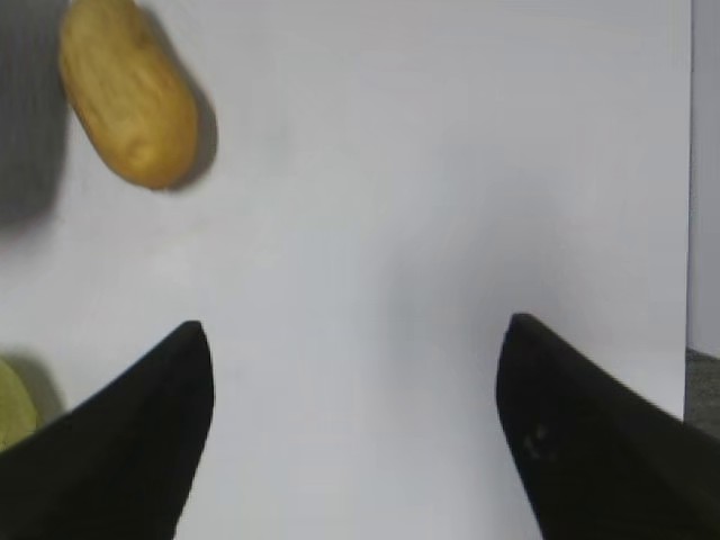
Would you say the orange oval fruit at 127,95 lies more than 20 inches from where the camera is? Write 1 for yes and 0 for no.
0

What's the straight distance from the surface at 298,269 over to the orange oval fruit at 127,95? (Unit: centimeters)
14.3 centimeters

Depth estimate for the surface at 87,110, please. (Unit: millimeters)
307 millimeters

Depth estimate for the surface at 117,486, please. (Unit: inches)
2.9 inches

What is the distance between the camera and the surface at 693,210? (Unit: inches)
14.9 inches

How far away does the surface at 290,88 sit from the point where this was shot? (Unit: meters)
0.360 meters

